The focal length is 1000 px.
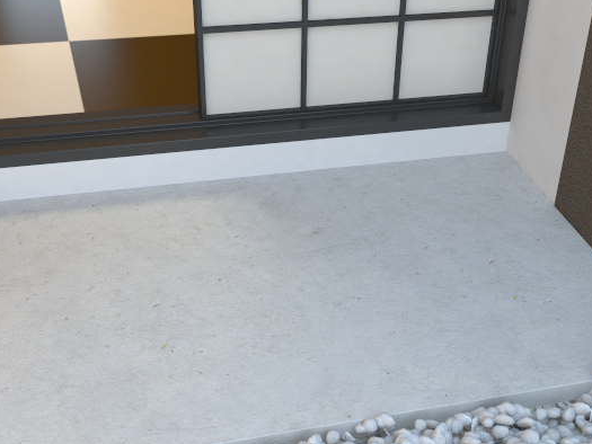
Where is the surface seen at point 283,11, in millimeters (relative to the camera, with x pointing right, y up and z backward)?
(-32, 596, -2992)

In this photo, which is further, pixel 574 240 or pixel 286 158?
pixel 286 158

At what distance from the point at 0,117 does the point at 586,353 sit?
1855 mm

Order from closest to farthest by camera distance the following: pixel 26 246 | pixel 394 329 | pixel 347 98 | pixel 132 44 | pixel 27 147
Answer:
pixel 394 329
pixel 26 246
pixel 27 147
pixel 347 98
pixel 132 44

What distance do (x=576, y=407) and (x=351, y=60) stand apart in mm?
1373

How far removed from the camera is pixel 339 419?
2154 mm

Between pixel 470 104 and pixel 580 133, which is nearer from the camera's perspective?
pixel 580 133

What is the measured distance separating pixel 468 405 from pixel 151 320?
0.80 m

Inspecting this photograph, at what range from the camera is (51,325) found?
8.00 feet

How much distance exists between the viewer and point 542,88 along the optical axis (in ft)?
9.86

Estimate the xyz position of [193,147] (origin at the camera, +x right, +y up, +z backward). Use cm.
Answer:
(-30, 21, -301)

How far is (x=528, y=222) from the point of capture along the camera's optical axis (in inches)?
114

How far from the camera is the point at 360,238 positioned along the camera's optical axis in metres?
2.81

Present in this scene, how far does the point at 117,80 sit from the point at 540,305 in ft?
5.26

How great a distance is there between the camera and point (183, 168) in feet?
9.97

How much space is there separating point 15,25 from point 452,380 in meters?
2.27

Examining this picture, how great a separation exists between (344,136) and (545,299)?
2.87ft

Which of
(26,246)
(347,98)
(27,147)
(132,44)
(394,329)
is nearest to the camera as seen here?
(394,329)

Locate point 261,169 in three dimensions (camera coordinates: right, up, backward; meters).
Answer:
(-0.10, 0.16, -3.11)

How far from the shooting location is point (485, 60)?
3232mm

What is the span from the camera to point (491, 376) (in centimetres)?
229

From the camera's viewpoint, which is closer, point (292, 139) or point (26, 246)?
point (26, 246)

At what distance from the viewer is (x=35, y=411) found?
2168 mm
